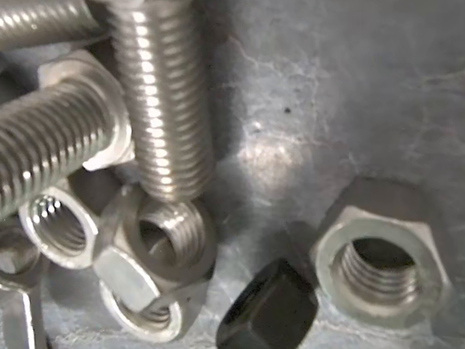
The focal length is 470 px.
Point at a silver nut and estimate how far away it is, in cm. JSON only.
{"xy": [381, 272], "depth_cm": 9.6}
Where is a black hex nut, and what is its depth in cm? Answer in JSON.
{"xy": [263, 329], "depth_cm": 9.1}
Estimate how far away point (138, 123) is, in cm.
8.5
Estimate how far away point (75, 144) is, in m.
0.087
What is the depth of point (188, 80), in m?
0.082
